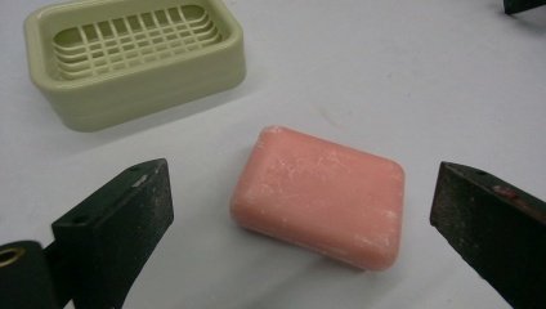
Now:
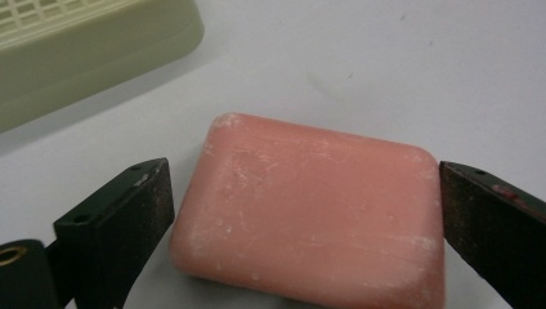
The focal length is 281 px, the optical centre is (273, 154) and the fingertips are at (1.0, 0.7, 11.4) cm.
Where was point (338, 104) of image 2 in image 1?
[340, 130]
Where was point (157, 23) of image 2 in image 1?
[219, 66]
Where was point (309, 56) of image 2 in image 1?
[321, 96]
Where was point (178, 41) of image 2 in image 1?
[230, 78]
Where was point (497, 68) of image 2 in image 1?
[455, 116]
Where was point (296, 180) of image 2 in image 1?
[311, 169]
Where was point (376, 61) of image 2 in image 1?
[369, 104]
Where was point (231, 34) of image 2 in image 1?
[266, 76]
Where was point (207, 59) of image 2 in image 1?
[249, 92]
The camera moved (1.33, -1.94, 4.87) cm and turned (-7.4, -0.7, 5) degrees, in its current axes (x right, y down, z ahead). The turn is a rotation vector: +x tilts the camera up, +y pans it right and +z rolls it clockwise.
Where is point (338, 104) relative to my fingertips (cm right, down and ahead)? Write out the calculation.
Match in image 1: (340, 130)
Lens distortion: small
With the camera's turn undone = (340, 130) rotated by (7.4, 0.7, -5) degrees = (341, 87)
Shift in y = 87 − 104 = -17 px
Pixels from centre = 87 − 154 = -67 px
Depth = (focal length × move down − pixels from centre × move ahead) / shift = (281 × (-1.94) − (-67) × 4.87) / (-17) = (-545.14 − (-326.29)) / (-17) = -218.85 / (-17) = 12.9 cm
Right of the camera = (x − centre x) × depth / focal length = (338 − 273) × 12.9 / 281 = 3.0 cm
Down from the camera = (y − centre y) × depth / focal length = (104 − 154) × 12.9 / 281 = -2.3 cm
Offset = (right, down, depth) − fingertips = (3.0, -2.3, 12.9) − (1.0, 0.7, 11.4) = (2.0, -3.0, 1.5) cm
Between the fingers? no
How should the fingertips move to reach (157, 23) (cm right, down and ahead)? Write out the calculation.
Match in image 1: (219, 66)
Lens distortion: small
With the camera's turn undone = (219, 66) rotated by (7.4, 0.7, -5) degrees = (211, 30)
Shift in x = 211 − 157 = 54 px
Pixels from centre = 211 − 273 = -62 px
Depth = (focal length × move right − pixels from centre × move ahead) / shift = (281 × 1.33 − (-62) × 4.87) / 54 = (373.73 − (-301.94)) / 54 = 675.67 / 54 = 12.5 cm
Right of the camera = (x − centre x) × depth / focal length = (157 − 273) × 12.5 / 281 = -5.2 cm
Down from the camera = (y − centre y) × depth / focal length = (23 − 154) × 12.5 / 281 = -5.8 cm
Offset = (right, down, depth) − fingertips = (-5.2, -5.8, 12.5) − (1.0, 0.7, 11.4) = (-6.2, -6.5, 1.1) cm
Between the fingers? no
